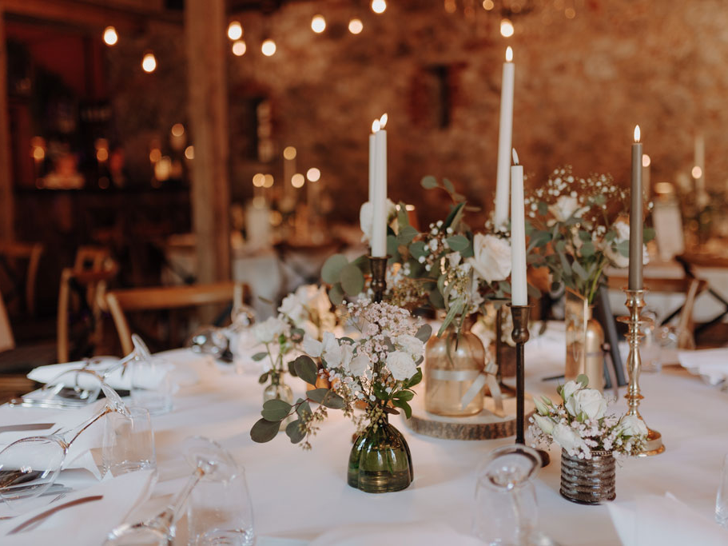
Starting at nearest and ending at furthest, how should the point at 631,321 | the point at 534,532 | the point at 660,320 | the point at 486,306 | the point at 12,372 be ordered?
the point at 534,532, the point at 631,321, the point at 486,306, the point at 660,320, the point at 12,372

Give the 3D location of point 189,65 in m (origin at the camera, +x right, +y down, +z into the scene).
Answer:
(-1.07, -1.27, 4.40)

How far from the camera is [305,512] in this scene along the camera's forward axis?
955mm

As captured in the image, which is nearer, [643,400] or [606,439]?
[606,439]

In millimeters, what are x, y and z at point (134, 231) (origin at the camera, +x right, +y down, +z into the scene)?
(-2152, -390, 6727)

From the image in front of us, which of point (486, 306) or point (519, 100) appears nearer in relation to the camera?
point (486, 306)

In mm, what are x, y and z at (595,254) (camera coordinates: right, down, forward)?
(442, -35, 1347)

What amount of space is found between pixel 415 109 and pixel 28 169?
5396 millimetres

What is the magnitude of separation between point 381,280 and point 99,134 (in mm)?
8737

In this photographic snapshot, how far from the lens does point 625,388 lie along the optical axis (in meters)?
1.48

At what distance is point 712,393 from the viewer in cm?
150

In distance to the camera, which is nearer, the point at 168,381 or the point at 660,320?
the point at 168,381

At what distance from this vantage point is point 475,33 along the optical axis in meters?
6.28

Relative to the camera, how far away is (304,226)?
6033mm

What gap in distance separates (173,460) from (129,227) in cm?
599

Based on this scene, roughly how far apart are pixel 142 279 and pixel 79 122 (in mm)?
4034

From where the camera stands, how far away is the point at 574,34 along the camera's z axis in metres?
5.77

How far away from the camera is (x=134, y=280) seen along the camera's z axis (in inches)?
235

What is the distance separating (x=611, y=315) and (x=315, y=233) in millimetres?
4664

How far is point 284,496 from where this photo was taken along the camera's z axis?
3.31ft

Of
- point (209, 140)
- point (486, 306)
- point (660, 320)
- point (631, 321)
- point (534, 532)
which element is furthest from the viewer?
point (209, 140)

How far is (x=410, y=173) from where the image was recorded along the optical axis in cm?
672

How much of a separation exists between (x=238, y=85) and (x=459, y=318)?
22.1 feet
